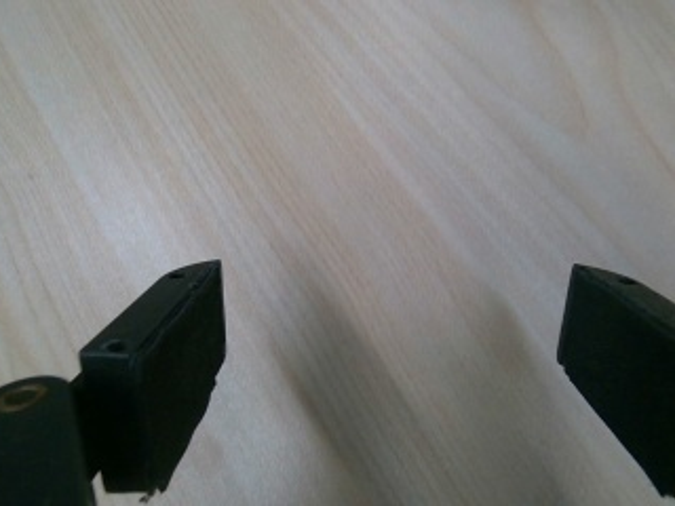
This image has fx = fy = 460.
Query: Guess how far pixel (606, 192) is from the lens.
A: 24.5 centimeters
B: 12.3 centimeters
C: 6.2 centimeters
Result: B
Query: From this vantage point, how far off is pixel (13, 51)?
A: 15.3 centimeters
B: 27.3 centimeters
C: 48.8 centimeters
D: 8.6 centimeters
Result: A
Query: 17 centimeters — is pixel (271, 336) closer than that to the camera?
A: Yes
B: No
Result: A
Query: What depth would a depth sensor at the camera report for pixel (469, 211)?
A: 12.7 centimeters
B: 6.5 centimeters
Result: A
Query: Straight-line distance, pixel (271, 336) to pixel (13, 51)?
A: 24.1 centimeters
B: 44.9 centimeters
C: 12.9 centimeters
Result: C
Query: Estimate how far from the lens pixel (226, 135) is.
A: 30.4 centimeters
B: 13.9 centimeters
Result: B
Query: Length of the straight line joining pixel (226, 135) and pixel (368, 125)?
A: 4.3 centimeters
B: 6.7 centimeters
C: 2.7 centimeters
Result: A
